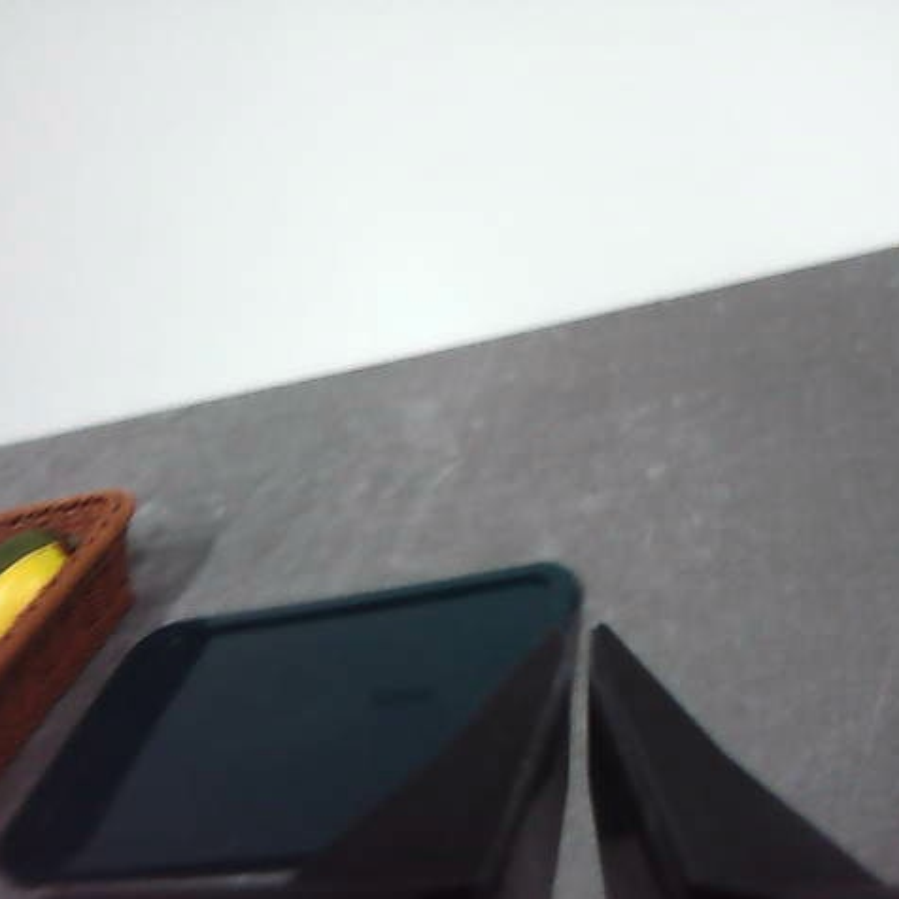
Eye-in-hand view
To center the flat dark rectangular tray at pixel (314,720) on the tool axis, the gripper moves 13 cm to the left and 20 cm down.
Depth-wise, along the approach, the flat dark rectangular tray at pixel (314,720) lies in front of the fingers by 23 cm.
